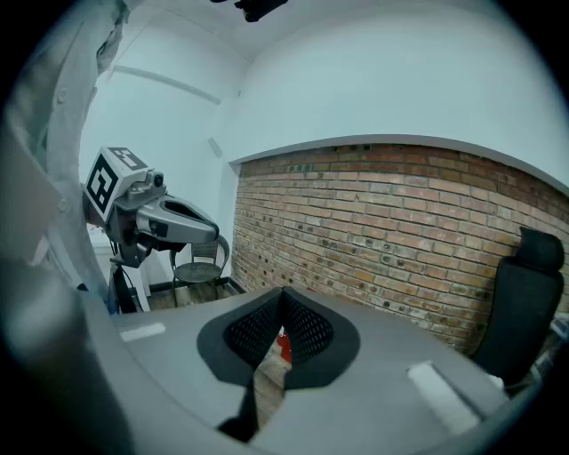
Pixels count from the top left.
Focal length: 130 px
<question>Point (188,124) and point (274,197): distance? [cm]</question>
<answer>116.8 centimetres.</answer>
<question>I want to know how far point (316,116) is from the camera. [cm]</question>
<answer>66.1 centimetres.</answer>
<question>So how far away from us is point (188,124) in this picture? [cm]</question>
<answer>98.5 centimetres.</answer>
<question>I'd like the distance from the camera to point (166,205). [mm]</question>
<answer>158 millimetres.</answer>
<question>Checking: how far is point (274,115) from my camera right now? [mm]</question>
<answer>868 millimetres.</answer>
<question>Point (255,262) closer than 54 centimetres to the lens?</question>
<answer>No.</answer>
